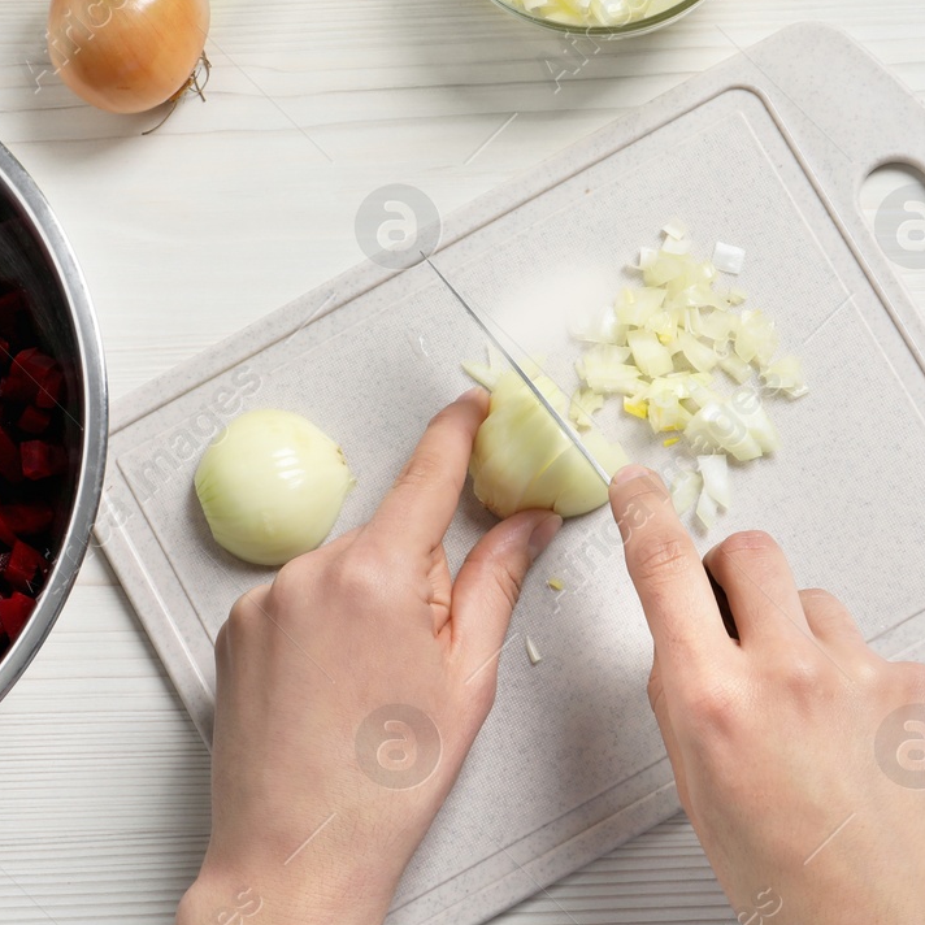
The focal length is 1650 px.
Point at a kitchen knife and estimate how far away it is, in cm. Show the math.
Pixel: (520, 369)
Edges: (426, 256), (607, 481)
Size in the image = sqrt((607 - 426)^2 + (481 - 256)^2) = 289 px
Actual size: about 7.8 cm
Depth = focal length * actual size / size in the image = 1650 * 7.8 / 289 = 44.5 cm
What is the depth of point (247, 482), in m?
0.468
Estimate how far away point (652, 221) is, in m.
0.499
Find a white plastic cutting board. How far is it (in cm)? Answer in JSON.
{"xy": [830, 483], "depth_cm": 48.9}
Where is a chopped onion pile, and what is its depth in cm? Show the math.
Pixel: (686, 367)
Edges: (647, 248), (730, 506)
Size in the image = sqrt((730 - 647)^2 + (506 - 248)^2) = 271 px
Actual size: about 7.9 cm
Depth = focal length * actual size / size in the image = 1650 * 7.9 / 271 = 48.1 cm
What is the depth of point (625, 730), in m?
0.481
